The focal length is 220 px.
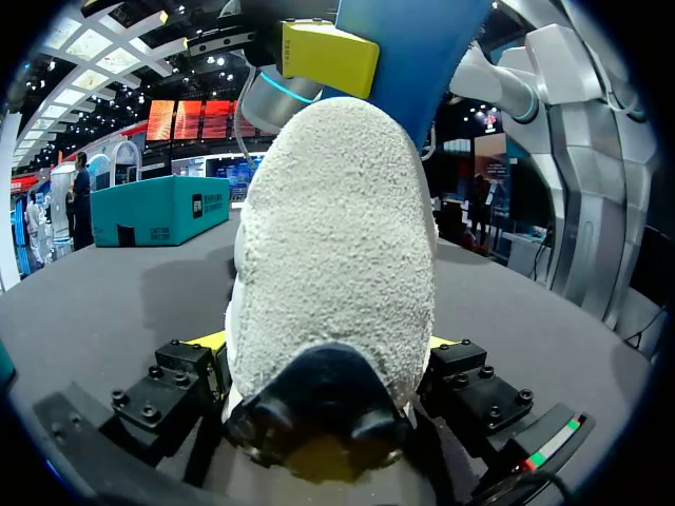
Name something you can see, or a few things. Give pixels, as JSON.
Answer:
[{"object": "blue insole", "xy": [411, 43]}]

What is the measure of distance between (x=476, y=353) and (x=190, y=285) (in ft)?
0.89

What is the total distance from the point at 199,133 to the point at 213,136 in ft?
1.25

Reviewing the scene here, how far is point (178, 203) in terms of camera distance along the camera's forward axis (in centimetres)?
36.2

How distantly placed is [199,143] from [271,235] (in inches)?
226.55

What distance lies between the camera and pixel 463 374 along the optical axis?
0.06 meters

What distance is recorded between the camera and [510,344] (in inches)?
5.08

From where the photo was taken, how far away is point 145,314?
151mm

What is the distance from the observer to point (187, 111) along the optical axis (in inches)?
148.19

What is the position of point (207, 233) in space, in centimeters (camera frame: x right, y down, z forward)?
(-30.5, -4.7, 49.4)

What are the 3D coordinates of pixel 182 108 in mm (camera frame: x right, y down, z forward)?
(-3584, -3516, 3686)

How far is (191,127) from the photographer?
12.981 ft

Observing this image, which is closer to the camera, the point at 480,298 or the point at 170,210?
the point at 480,298

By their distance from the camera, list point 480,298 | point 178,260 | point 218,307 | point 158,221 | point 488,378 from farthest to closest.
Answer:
point 158,221
point 178,260
point 480,298
point 218,307
point 488,378

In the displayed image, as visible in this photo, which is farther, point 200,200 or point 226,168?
point 226,168

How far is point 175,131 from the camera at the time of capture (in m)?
3.83

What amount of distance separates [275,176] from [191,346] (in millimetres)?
68

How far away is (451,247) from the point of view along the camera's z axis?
0.45 metres
